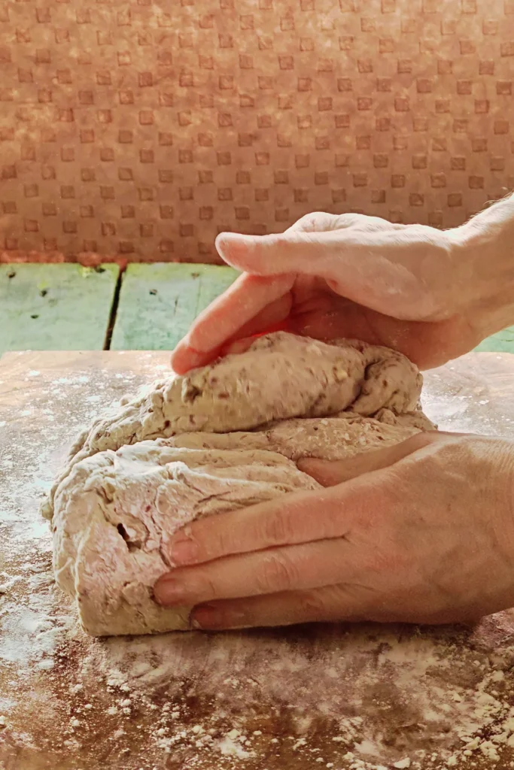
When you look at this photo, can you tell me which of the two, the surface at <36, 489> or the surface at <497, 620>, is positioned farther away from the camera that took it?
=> The surface at <36, 489>
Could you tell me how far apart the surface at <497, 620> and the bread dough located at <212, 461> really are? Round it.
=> 16 cm
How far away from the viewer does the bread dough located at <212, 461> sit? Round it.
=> 62 cm
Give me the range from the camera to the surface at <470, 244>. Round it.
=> 69 cm
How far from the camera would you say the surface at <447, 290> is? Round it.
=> 68 cm
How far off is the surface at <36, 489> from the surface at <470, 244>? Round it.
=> 28 cm
